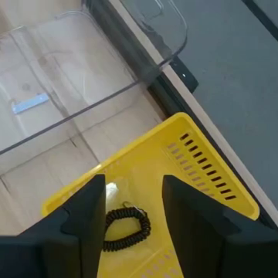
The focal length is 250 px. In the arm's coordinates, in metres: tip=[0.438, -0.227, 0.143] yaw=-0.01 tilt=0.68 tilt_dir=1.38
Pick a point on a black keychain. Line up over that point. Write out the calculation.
Black keychain: pixel (125, 227)
Where the gripper would land: (100, 204)
Error right in the picture ≈ 0.025 m
Error up in the picture ≈ -0.023 m
Picture right, in the arm's axes = (cos(yaw), sin(yaw)) = (cos(-0.01), sin(-0.01)) = (1.000, -0.010)
Picture up, in the arm's axes = (-sin(yaw), cos(yaw)) = (0.010, 1.000)
Move = error right × picture right + error up × picture up = 0.025 × (1.000, -0.010) + (-0.023) × (0.010, 1.000) = (0.025, -0.023) m
Goal = tip + move = (0.438, -0.227) + (0.025, -0.023) = (0.463, -0.250) m
Length of the move = √(0.025² + (-0.023)²) = 0.034 m
Already lined up (within 0.02 m)? 0.034 ≥ 0.02, so no
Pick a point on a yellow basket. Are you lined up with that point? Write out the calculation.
Yellow basket: pixel (195, 165)
Where the gripper would land: (100, 204)
Error right in the picture ≈ 0.092 m
Error up in the picture ≈ 0.036 m
Picture right, in the arm's axes = (cos(yaw), sin(yaw)) = (cos(-0.01), sin(-0.01)) = (1.000, -0.010)
Picture up, in the arm's axes = (-sin(yaw), cos(yaw)) = (0.010, 1.000)
Move = error right × picture right + error up × picture up = 0.092 × (1.000, -0.010) + 0.036 × (0.010, 1.000) = (0.092, 0.035) m
Goal = tip + move = (0.438, -0.227) + (0.092, 0.035) = (0.530, -0.192) m
Length of the move = √(0.092² + 0.035²) = 0.098 m
Lined up (within 0.02 m)? 0.098 ≥ 0.02, so no
